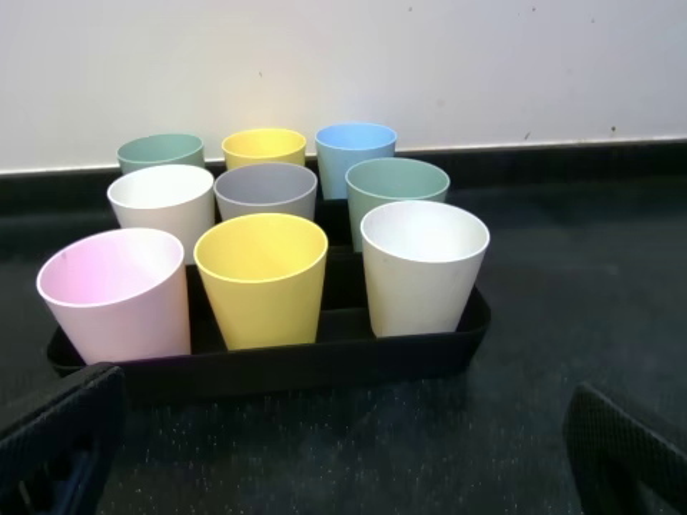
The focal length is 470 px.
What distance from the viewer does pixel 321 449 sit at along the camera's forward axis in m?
0.251

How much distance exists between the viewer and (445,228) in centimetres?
30.1

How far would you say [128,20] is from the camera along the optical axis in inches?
15.60

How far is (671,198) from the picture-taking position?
0.524 meters

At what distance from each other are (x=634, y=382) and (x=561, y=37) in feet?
1.112

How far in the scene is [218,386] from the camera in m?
0.267

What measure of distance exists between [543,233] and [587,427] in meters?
0.398

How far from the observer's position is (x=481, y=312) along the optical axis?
288 mm

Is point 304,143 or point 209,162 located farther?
point 209,162

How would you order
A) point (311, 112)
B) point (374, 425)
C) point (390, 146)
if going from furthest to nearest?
point (311, 112) → point (390, 146) → point (374, 425)

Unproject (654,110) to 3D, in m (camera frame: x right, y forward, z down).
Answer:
(0.340, 0.520, -0.160)

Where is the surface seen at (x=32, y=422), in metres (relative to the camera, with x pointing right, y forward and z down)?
(-0.051, 0.073, 0.027)

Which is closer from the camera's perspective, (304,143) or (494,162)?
(304,143)

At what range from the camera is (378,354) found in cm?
27.0

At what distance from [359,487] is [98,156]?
403 mm

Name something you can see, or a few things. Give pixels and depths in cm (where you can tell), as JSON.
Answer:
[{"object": "tray", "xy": [448, 344], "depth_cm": 27.2}, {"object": "pink cup", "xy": [119, 292]}, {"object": "yellow cup", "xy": [261, 279]}, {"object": "white cup", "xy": [425, 265], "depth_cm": 24.6}]

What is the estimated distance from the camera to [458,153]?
493 mm

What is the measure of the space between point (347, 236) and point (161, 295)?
0.204m
